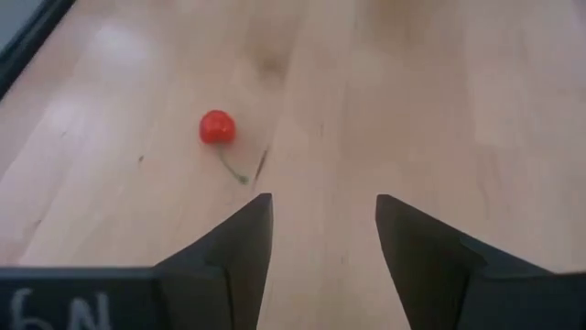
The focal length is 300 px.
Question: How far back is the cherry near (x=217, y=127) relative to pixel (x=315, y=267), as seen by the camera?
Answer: 0.028 metres behind.

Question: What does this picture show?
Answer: A small round red fruit with a green stem lies on a light wooden surface, with two dark gripper fingers at the bottom of the view.

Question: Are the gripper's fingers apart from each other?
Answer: Yes, they are apart.

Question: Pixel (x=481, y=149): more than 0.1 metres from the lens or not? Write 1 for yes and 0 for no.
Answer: 1

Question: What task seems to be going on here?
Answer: Possibly picking up the cherry.

